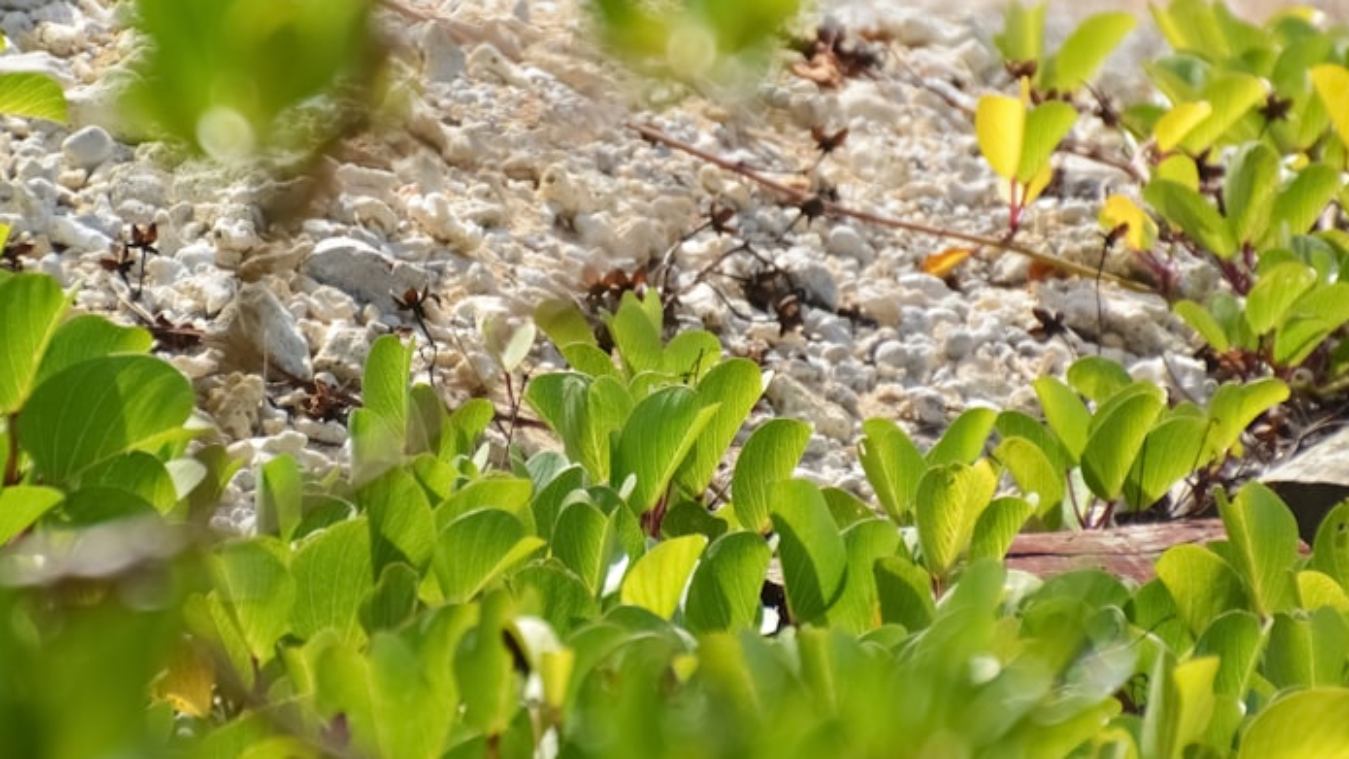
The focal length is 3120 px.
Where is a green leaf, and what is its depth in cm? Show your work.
Location: (103, 412)
Endpoints: (20, 435), (191, 391)
Apparent span = sqrt((191 - 20)^2 + (435 - 391)^2) = 177 px
Physical span ≈ 6.6 cm
Depth = focal length * physical span / apparent span = 3120 * 6.6 / 177 = 116.3 cm
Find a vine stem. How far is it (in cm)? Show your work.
Location: (878, 218)
Endpoints: (629, 127), (1153, 294)
Apparent span = sqrt((1153 - 629)^2 + (294 - 127)^2) = 550 px
Physical span ≈ 31.3 cm
Depth = focal length * physical span / apparent span = 3120 * 31.3 / 550 = 177.6 cm
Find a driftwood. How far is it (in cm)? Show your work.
Location: (1109, 546)
Endpoints: (1010, 560), (1225, 534)
Apparent span = sqrt((1225 - 1010)^2 + (560 - 534)^2) = 217 px
Physical span ≈ 9.4 cm
Depth = focal length * physical span / apparent span = 3120 * 9.4 / 217 = 135.2 cm
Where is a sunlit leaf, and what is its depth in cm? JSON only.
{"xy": [1315, 736], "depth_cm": 105.5}
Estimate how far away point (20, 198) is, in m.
1.51
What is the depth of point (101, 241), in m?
1.50
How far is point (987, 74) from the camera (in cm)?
211.9
